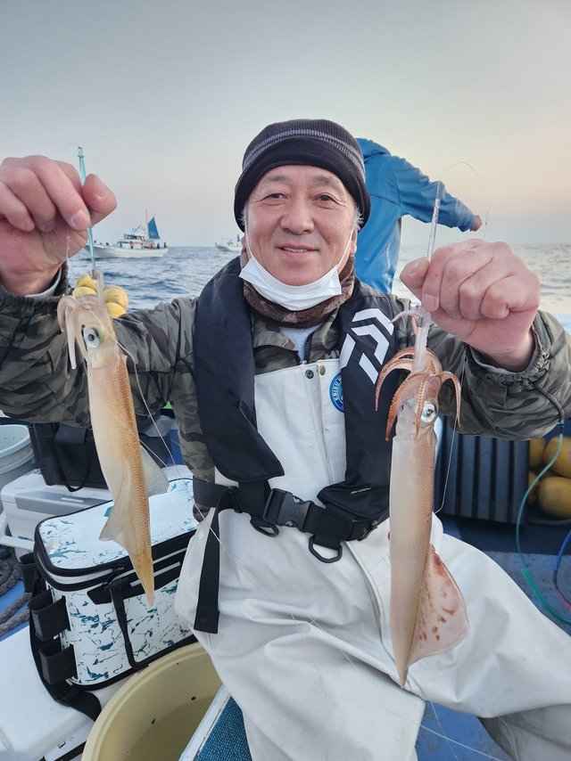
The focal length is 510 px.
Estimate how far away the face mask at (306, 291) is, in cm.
72.5
